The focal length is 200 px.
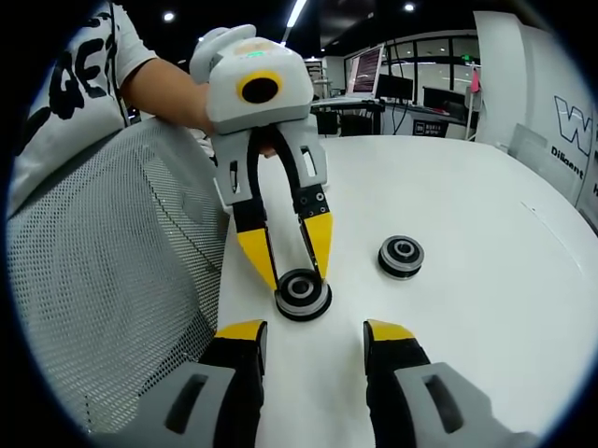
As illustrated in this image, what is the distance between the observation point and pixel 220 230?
248 mm

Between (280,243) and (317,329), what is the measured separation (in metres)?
0.106

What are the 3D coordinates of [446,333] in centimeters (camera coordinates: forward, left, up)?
(11.3, -11.0, -8.3)

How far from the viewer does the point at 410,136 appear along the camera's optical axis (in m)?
0.564

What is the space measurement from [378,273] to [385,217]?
8.8 cm

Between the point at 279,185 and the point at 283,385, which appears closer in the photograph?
the point at 283,385

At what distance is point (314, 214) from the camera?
0.459 ft

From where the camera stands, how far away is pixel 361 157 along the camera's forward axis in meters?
0.405

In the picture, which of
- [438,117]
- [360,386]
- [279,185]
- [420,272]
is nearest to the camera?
[360,386]

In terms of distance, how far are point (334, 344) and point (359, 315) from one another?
32 mm

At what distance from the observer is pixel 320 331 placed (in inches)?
5.29

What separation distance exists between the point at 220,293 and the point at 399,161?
41.5cm

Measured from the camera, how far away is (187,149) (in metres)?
0.244

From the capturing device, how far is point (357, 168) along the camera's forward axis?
0.355 metres

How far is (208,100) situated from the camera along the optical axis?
96 mm

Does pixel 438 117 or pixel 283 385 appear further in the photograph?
pixel 438 117

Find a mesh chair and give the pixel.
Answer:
(112, 261)

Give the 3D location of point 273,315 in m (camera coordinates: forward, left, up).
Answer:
(0.148, 0.028, -0.070)
